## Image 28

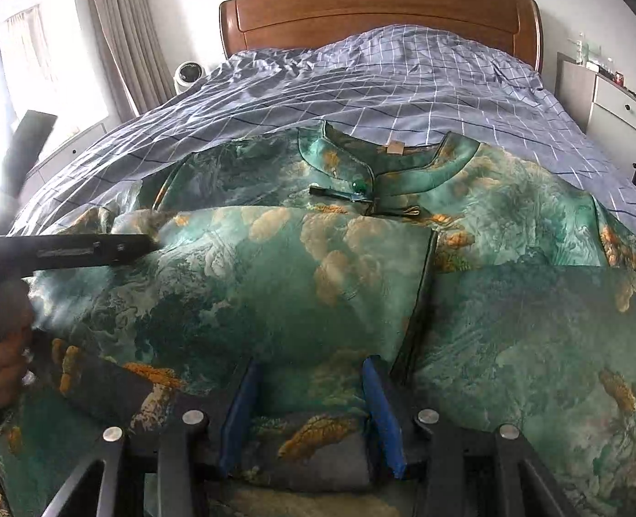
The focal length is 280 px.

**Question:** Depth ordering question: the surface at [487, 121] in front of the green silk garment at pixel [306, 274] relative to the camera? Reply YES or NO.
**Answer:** NO.

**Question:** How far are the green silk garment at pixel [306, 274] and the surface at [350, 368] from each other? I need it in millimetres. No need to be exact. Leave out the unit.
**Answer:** 45

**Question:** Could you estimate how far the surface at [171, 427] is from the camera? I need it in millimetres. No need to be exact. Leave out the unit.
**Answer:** 59

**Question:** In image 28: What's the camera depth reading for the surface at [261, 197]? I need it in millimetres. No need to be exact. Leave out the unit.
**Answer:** 208

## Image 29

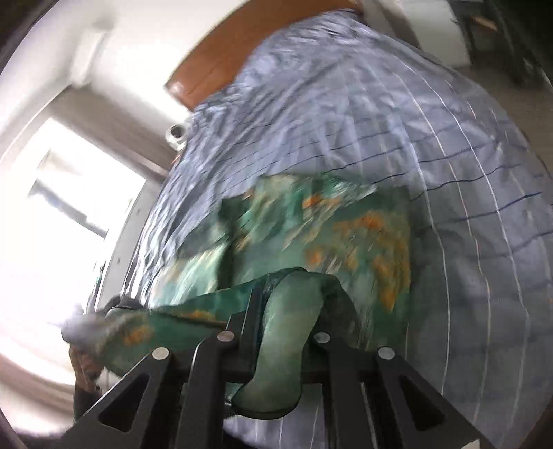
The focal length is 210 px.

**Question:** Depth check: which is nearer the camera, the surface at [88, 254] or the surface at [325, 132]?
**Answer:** surface at [325, 132]

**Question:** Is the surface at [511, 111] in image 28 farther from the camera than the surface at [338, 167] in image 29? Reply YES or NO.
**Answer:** YES.

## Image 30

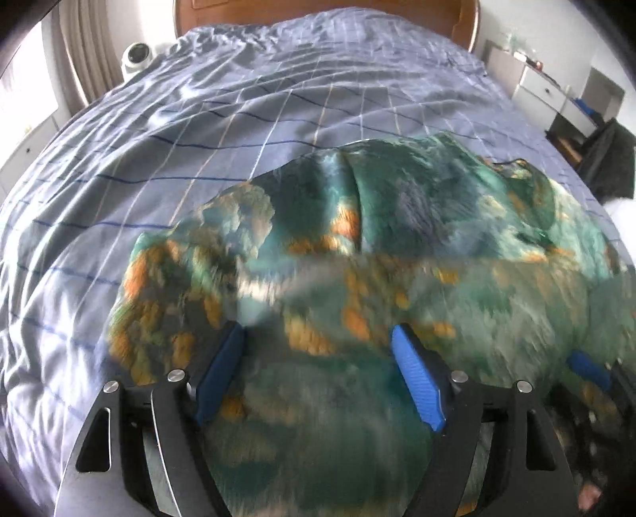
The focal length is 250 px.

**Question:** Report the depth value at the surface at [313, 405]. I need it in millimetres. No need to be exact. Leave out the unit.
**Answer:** 78

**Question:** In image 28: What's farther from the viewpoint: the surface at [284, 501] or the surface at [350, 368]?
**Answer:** surface at [350, 368]

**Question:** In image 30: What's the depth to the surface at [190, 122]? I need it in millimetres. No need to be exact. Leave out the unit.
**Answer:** 198

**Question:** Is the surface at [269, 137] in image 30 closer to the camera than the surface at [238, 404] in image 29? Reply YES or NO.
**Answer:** NO.

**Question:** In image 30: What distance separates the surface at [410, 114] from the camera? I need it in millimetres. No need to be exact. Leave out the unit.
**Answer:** 259

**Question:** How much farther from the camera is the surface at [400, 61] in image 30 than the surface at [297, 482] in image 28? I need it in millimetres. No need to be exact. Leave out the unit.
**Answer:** 539

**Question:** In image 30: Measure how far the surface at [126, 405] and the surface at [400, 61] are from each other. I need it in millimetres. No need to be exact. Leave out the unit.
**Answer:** 1011

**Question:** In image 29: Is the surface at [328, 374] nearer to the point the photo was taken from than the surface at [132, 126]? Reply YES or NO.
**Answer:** YES.

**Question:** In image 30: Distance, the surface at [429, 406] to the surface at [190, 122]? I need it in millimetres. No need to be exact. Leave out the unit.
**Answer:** 284

